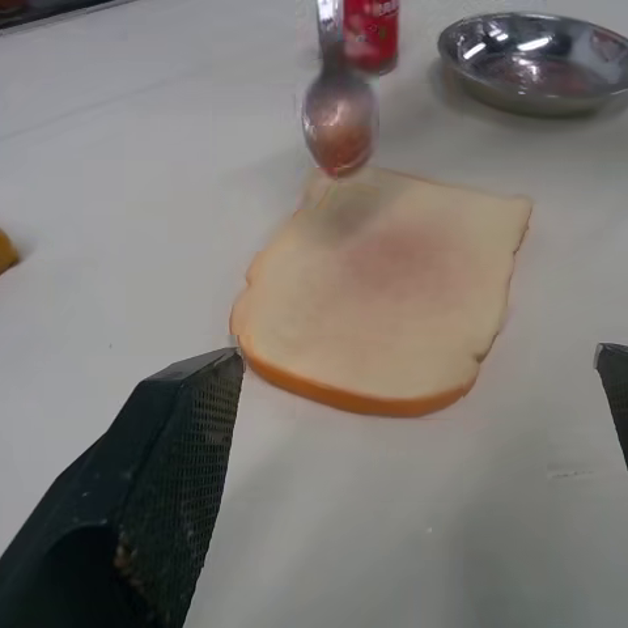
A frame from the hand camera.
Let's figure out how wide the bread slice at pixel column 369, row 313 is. ~10.2 cm.
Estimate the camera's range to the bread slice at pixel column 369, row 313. ~19.5 cm.
